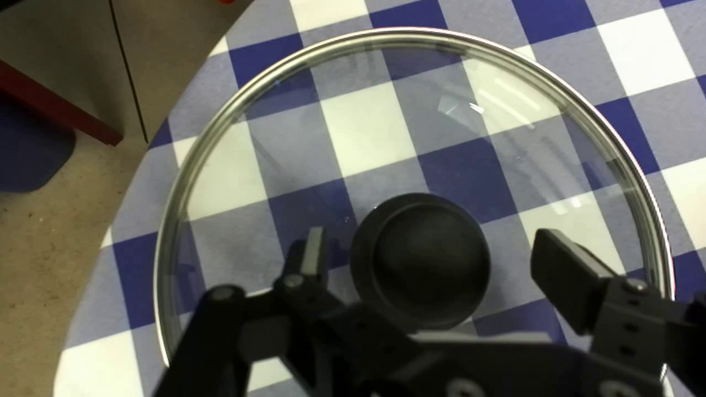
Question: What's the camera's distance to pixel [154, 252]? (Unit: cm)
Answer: approximately 20.7 centimeters

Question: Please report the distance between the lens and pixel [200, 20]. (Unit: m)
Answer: approximately 0.961 meters

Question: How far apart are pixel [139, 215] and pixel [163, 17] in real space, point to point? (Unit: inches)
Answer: approximately 36.9 inches

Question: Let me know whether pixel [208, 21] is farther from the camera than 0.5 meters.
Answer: yes

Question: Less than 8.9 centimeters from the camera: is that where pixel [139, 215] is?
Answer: no

